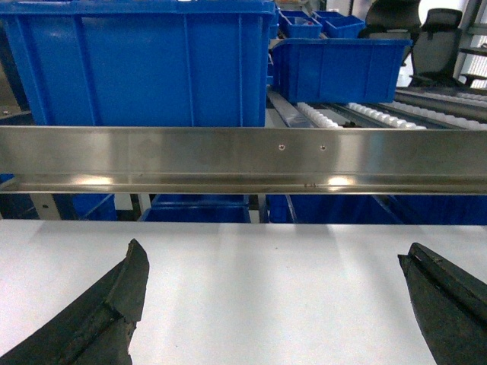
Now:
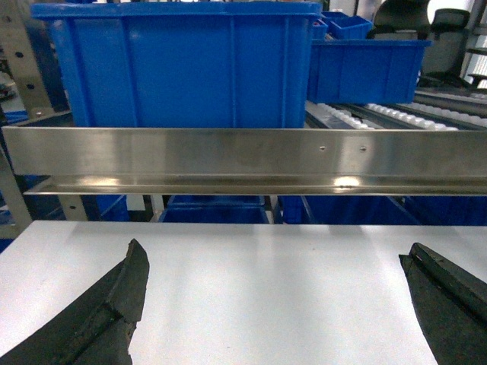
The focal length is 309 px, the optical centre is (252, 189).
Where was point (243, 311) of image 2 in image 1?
[198, 310]
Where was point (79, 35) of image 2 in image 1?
[33, 33]
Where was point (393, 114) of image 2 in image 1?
[370, 113]
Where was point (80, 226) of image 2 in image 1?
[47, 225]
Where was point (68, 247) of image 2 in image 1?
[31, 246]
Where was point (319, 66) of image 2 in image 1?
[298, 65]
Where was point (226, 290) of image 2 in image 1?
[184, 288]
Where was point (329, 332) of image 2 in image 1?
[281, 331]
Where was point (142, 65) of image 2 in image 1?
[98, 63]
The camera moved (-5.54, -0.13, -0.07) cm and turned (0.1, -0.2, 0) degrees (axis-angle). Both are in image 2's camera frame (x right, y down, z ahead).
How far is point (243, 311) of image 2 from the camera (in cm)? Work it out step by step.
Match in image 1: (198, 310)
Lens distortion: small
Without the rotation = (198, 310) rotated by (-0.1, 0.2, 0) degrees = (199, 311)
Parallax in x = 199 - 243 = -44 px
Pixels from centre = 199 - 252 = -53 px
Depth = (focal length * move right - pixels from centre * move ahead) / parallax = (309 * (-5.54) - (-53) * (-0.07)) / (-44) = (-1711.86 - 3.71) / (-44) = -1715.57 / (-44) = 39.0 cm
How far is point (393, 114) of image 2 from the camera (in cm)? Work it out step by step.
Match in image 1: (370, 113)
Lens distortion: small
Without the rotation = (370, 113) rotated by (-0.1, 0.2, 0) degrees = (371, 113)
Parallax in x = 371 - 393 = -22 px
Pixels from centre = 371 - 252 = 119 px
Depth = (focal length * move right - pixels from centre * move ahead) / parallax = (309 * (-5.54) - 119 * (-0.07)) / (-22) = (-1711.86 - (-8.33)) / (-22) = -1703.53 / (-22) = 77.4 cm
